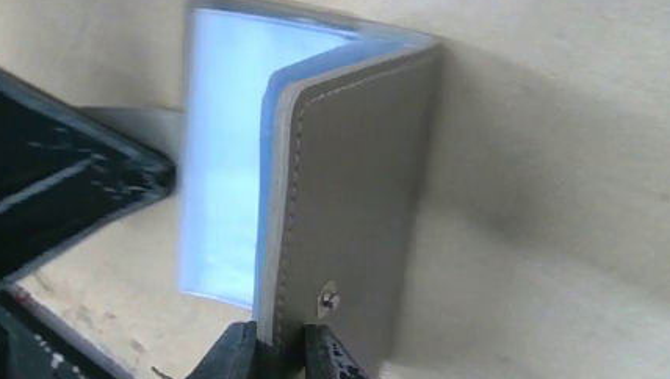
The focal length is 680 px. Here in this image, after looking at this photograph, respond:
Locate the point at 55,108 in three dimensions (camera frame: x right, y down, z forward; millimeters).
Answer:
(-82, -24, 196)

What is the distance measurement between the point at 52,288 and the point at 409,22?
225mm

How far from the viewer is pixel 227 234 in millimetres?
228

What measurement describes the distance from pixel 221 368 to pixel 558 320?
0.106 m

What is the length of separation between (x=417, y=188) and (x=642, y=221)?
0.057 m

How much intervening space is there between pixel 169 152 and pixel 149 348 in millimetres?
98

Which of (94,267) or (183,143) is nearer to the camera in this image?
(183,143)

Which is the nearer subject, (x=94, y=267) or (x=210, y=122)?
(x=210, y=122)

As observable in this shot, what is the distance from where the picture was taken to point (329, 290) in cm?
15.1

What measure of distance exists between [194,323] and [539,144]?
0.506 ft

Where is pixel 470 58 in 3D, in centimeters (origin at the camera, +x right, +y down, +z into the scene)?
(3.4, -3.3, 17.6)

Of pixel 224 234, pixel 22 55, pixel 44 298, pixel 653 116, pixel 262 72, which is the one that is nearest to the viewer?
pixel 653 116

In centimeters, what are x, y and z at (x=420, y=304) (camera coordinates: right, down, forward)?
(2.5, 3.4, 20.3)

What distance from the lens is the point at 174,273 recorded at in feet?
0.860

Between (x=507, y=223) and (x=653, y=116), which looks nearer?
(x=653, y=116)

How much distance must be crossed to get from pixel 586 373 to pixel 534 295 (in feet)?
0.080

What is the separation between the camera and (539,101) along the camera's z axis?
170 millimetres

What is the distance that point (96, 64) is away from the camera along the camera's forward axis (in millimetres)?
256

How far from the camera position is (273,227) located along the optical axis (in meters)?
0.125

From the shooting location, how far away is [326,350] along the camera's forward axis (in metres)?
0.121

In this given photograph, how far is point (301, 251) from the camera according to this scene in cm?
13.4

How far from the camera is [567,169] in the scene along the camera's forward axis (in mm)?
170

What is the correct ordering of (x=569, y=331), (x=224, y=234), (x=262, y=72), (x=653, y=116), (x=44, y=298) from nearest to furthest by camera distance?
(x=653, y=116)
(x=569, y=331)
(x=262, y=72)
(x=224, y=234)
(x=44, y=298)
